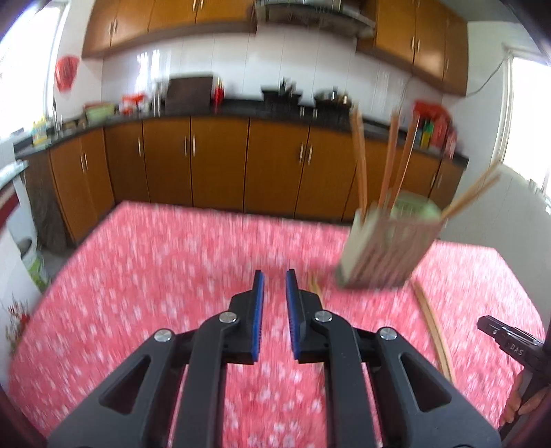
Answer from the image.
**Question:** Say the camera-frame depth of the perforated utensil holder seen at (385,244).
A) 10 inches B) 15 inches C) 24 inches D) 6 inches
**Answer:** A)

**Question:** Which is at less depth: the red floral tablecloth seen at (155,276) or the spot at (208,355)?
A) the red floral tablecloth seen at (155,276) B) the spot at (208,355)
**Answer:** B)

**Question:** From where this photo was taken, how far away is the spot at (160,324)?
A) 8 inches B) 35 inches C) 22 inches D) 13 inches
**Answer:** A)

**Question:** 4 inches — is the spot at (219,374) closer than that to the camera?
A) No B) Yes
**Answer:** B)

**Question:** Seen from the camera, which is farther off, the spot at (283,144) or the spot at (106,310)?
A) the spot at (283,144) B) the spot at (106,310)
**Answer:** A)

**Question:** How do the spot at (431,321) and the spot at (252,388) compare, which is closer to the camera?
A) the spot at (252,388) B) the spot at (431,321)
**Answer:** A)

